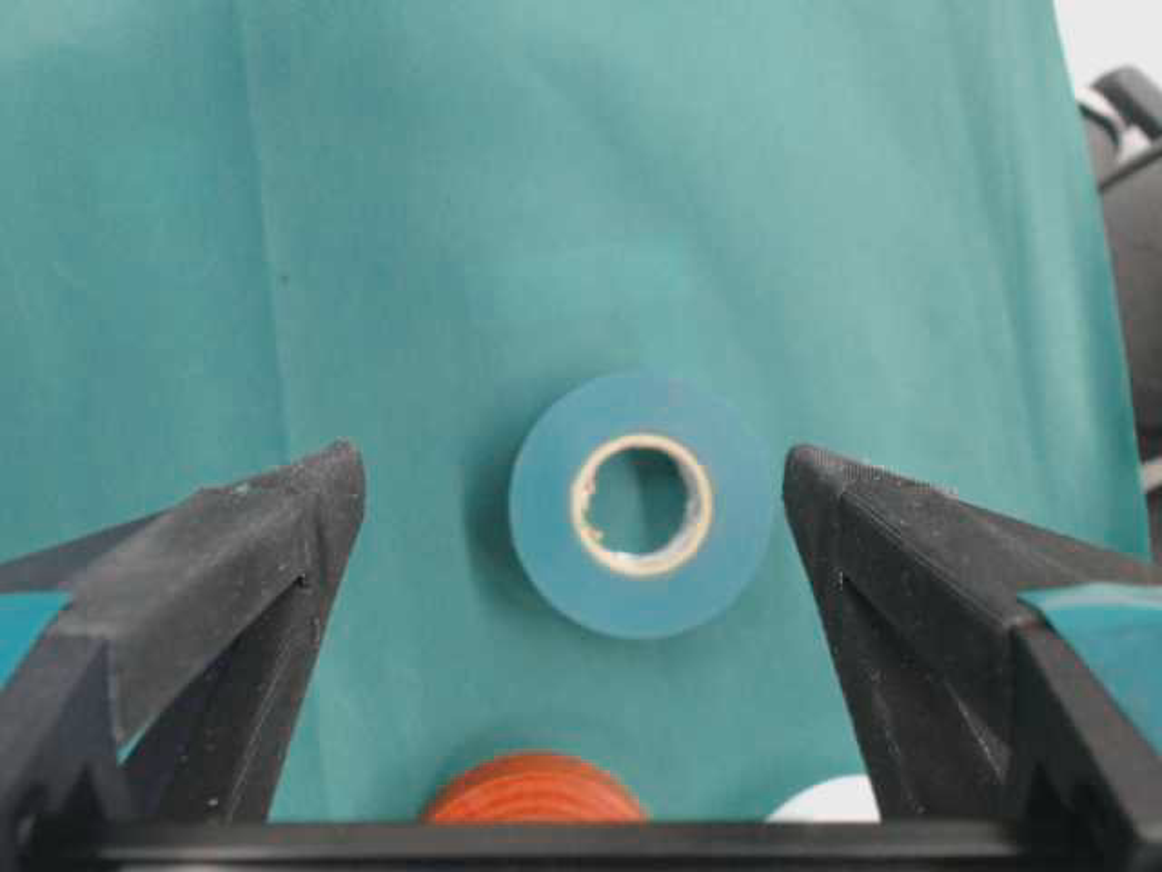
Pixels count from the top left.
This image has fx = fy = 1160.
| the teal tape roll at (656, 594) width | 7.0 cm |
